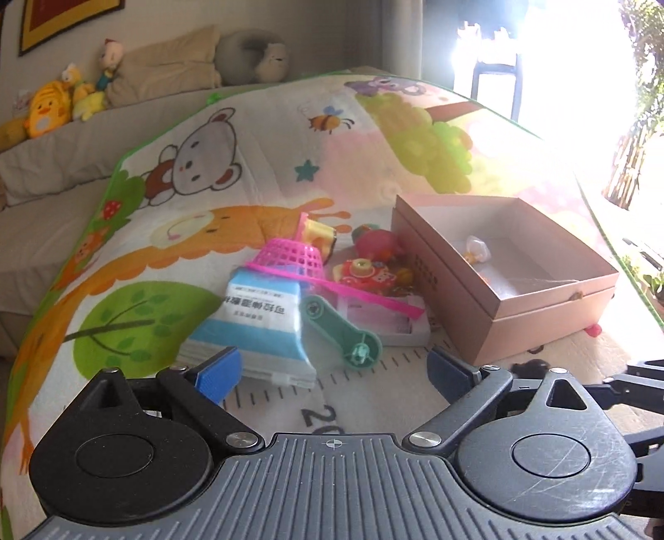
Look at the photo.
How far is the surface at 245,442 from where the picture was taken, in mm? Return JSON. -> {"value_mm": 61}
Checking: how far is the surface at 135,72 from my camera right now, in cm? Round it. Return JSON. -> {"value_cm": 83}
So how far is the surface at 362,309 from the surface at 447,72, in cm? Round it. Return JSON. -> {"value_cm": 120}
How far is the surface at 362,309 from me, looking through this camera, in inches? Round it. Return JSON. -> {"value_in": 10}
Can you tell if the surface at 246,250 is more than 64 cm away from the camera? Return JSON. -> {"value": false}
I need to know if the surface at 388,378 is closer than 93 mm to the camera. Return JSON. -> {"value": false}
